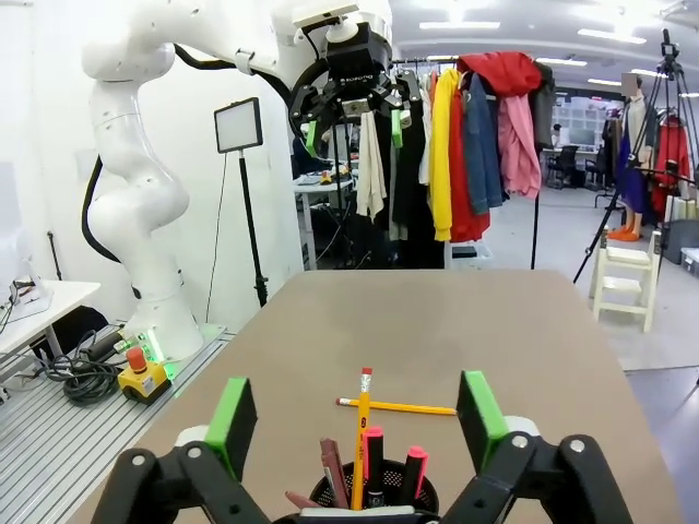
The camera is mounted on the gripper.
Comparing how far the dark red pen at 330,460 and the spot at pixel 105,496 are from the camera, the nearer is the spot at pixel 105,496.
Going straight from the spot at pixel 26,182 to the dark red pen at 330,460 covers 9ft.
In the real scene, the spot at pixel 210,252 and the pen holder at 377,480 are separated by 6ft, point to point.
